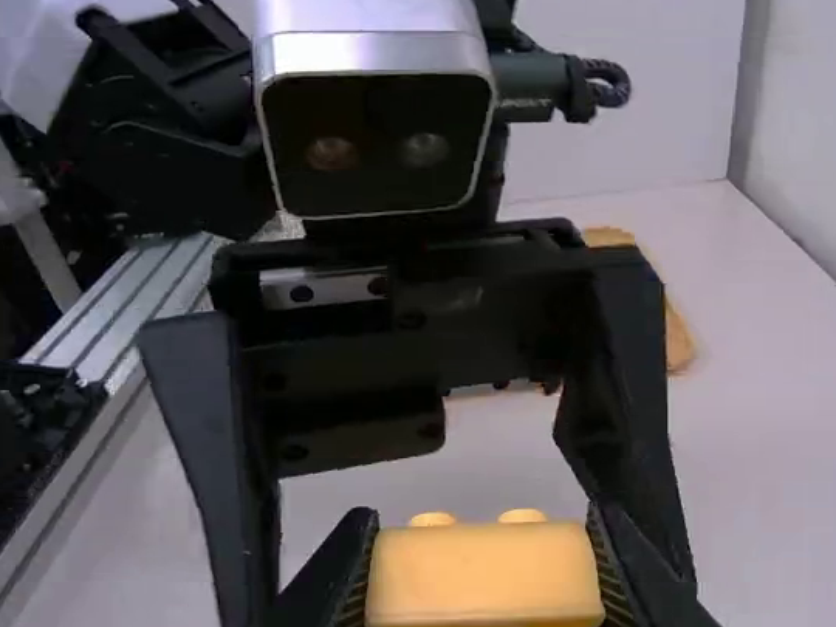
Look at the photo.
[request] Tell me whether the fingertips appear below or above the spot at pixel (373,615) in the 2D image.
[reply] above
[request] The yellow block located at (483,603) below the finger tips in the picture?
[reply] yes
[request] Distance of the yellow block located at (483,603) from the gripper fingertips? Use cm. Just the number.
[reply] 1.6
